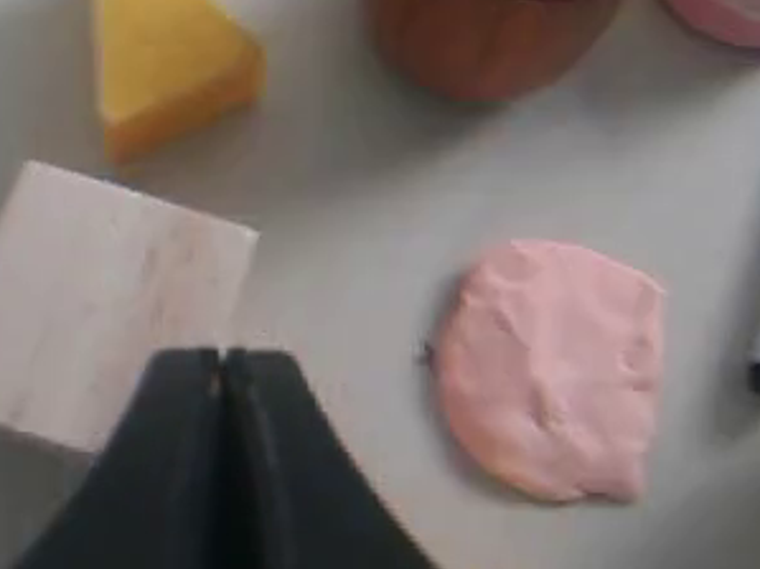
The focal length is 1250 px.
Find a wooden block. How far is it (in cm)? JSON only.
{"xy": [105, 275], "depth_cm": 29.9}
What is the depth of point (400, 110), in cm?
38.6
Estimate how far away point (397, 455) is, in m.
0.346
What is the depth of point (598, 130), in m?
0.386
